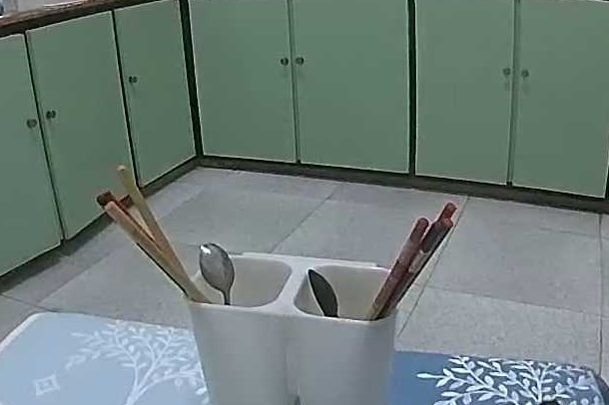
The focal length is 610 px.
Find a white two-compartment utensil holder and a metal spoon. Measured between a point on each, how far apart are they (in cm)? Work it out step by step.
White two-compartment utensil holder: at (270, 351), depth ≈ 43.6 cm
Metal spoon: at (215, 260), depth ≈ 47.2 cm
Gap across the image ≈ 7.7 cm
Depth gap = 47.2 − 43.6 = 3.6 cm
Total distance = √(gap across the image² + depth gap²) = √(7.7² + 3.6²) = 8.5 cm
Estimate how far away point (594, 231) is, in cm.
184.1
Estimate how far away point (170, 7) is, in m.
2.313
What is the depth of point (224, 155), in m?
2.621
